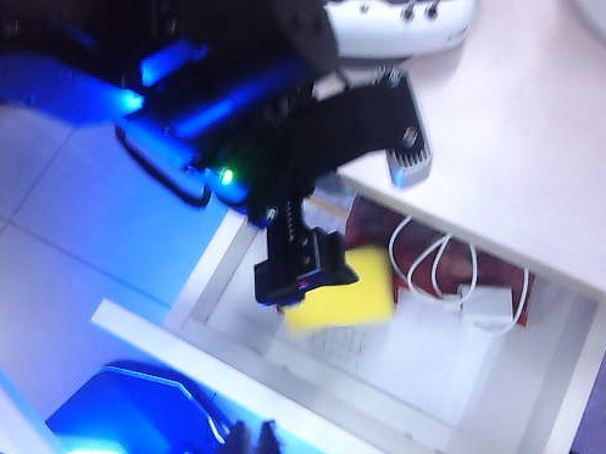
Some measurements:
the open drawer at (540, 404) distance from viewpoint - 522 mm
depth of the surface at (390, 321) - 565 mm
the surface at (66, 234) z distance from camera - 1236 mm
